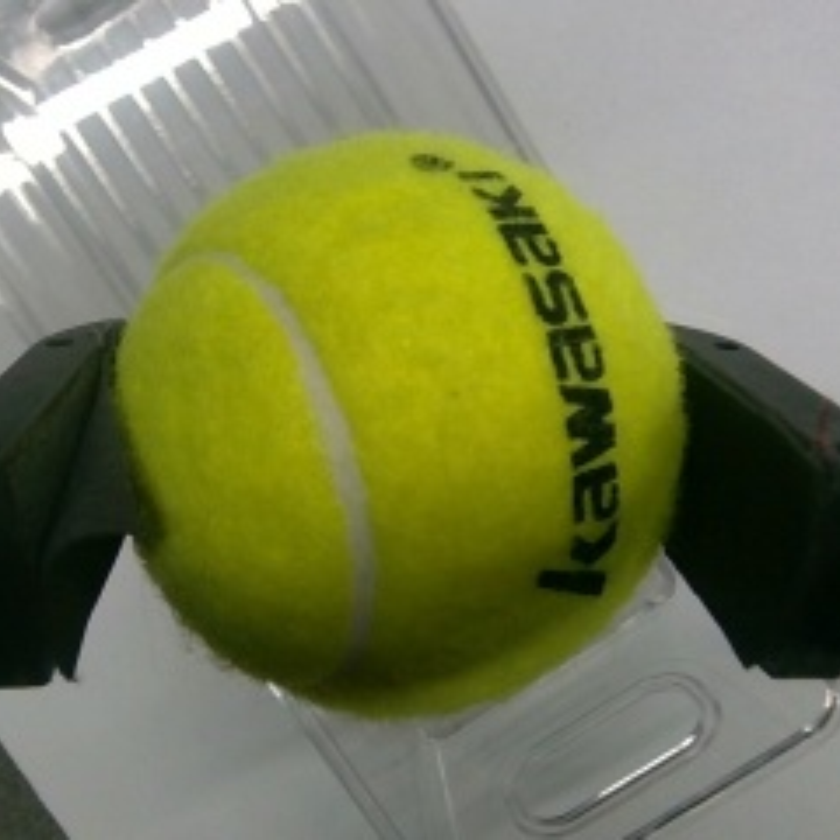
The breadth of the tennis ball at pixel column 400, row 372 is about 0.052 metres.
